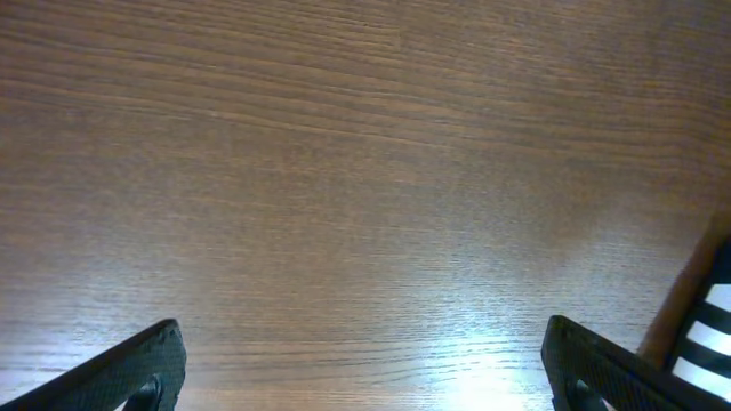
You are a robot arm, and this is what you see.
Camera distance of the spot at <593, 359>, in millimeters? 75
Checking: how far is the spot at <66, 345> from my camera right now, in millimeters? 227
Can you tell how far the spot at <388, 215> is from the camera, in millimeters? 230
